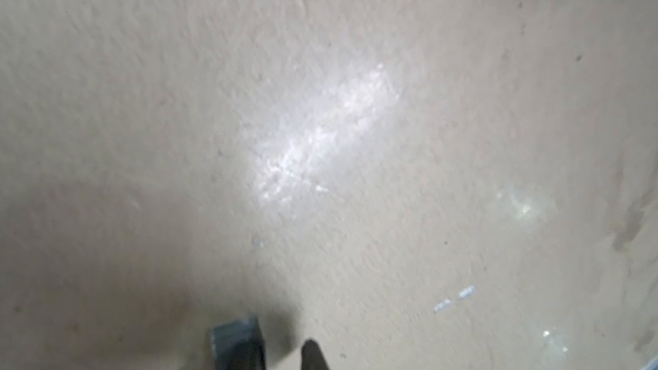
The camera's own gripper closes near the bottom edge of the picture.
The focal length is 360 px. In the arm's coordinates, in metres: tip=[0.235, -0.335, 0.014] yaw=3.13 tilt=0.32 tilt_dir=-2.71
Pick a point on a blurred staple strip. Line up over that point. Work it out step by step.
Blurred staple strip: pixel (233, 335)
Where the gripper would land: (268, 349)
Error right in the picture ≈ -0.009 m
Error up in the picture ≈ 0.007 m
Picture right, in the arm's axes = (cos(yaw), sin(yaw)) = (cos(3.13), sin(3.13)) = (-1.000, 0.012)
Picture up, in the arm's axes = (-sin(yaw), cos(yaw)) = (-0.012, -1.000)
Move = error right × picture right + error up × picture up = -0.009 × (-1.000, 0.012) + 0.007 × (-0.012, -1.000) = (0.009, -0.007) m
New position = tip + move = (0.235, -0.335) + (0.009, -0.007) = (0.244, -0.342) m
Distance to move = √(0.009² + (-0.007)²) = 0.011 m
Lined up to begin with (within 0.02 m)? 0.011 < 0.02, so yes
